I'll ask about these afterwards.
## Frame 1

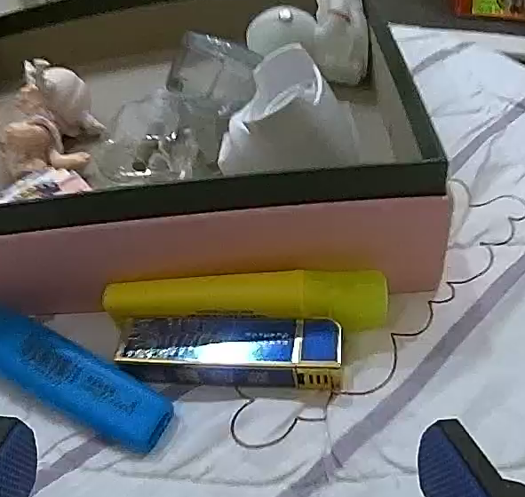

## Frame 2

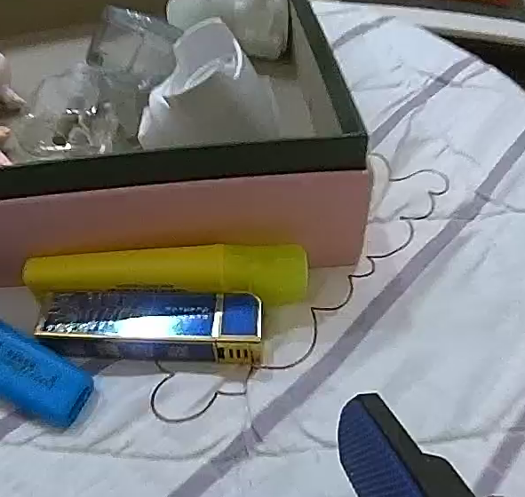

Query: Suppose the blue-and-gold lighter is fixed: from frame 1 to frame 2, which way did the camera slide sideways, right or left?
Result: right
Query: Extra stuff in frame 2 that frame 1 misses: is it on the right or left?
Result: right
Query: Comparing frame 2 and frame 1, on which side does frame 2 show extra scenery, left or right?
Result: right
